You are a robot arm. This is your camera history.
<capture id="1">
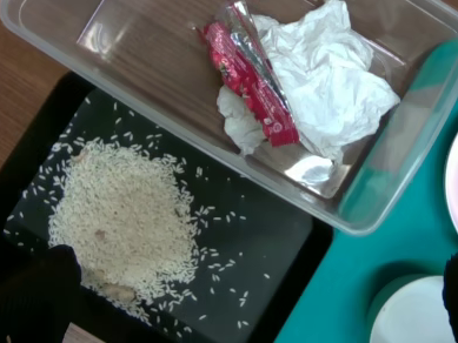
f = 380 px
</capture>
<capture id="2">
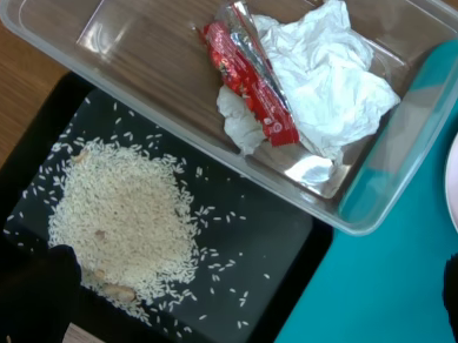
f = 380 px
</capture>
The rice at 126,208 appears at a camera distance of 0.35 m.
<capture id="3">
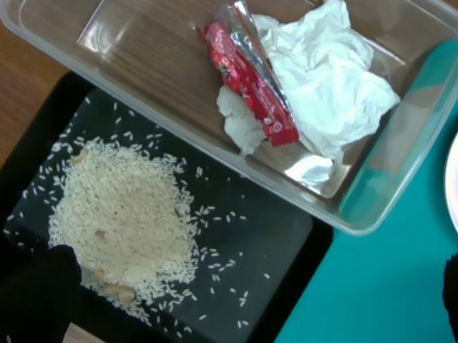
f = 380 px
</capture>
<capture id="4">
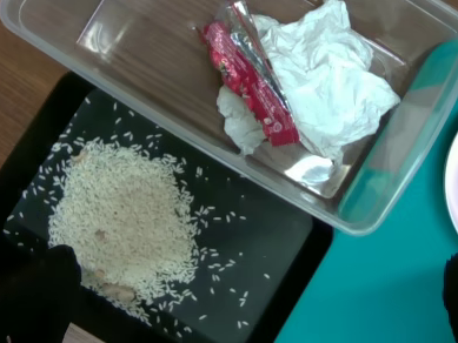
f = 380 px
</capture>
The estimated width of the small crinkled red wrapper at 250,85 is 0.04 m.
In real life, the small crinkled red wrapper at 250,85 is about 0.12 m long.
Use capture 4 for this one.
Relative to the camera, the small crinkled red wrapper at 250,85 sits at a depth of 0.32 m.
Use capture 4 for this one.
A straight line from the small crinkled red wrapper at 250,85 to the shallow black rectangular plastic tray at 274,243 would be 0.15 m long.
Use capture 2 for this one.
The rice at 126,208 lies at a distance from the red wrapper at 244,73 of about 0.17 m.
